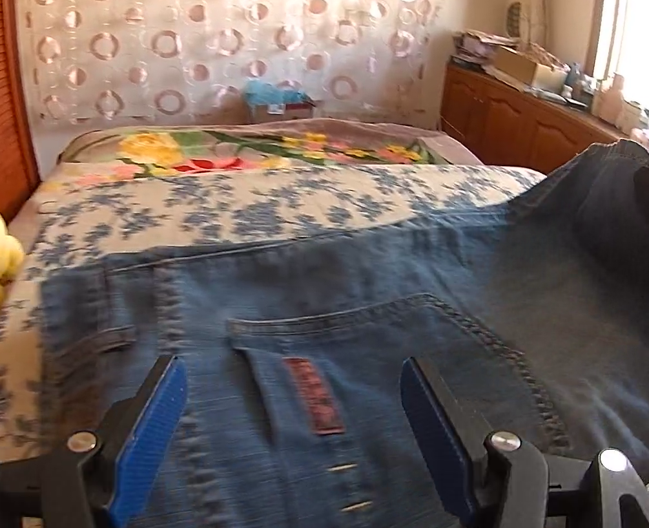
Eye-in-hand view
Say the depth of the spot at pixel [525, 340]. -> Approx. 236 millimetres
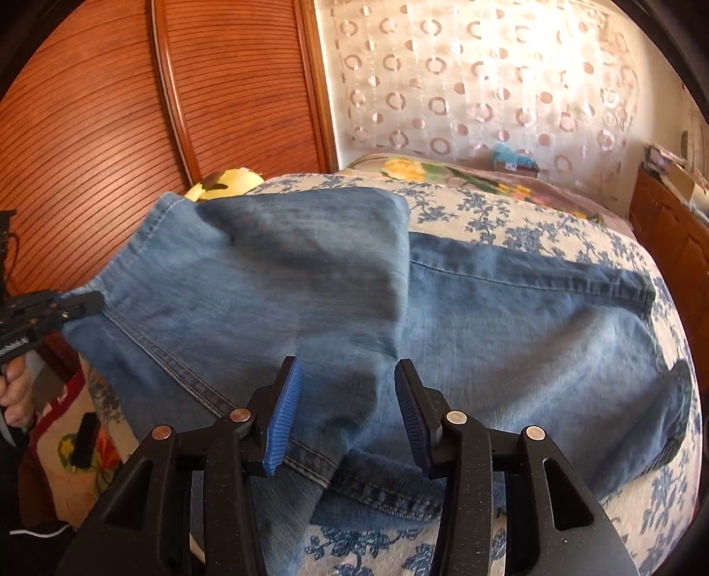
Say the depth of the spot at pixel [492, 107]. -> Approx. 1327 millimetres
